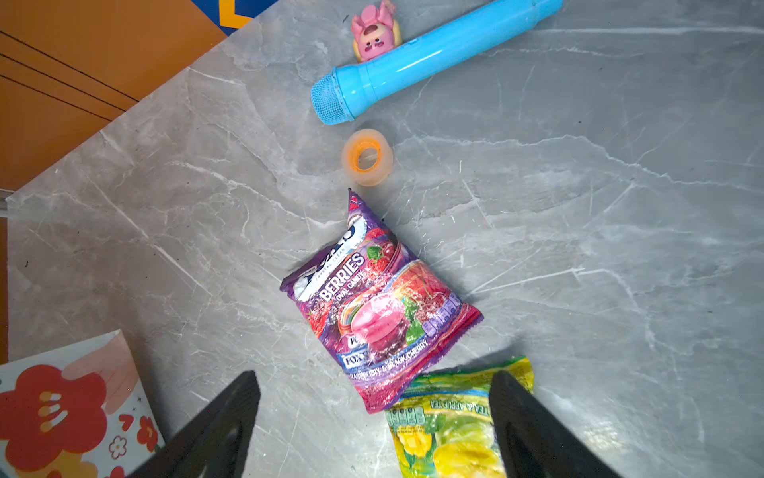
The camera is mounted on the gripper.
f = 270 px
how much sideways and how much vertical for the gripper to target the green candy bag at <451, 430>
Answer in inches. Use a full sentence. The sideways and vertical offset from the gripper's axis to the green candy bag at <451, 430> is 2.5 in to the right and 5.6 in down.
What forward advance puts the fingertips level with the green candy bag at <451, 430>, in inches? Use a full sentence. For the fingertips to be even with the green candy bag at <451, 430>, the arm must advance 2.4 in.
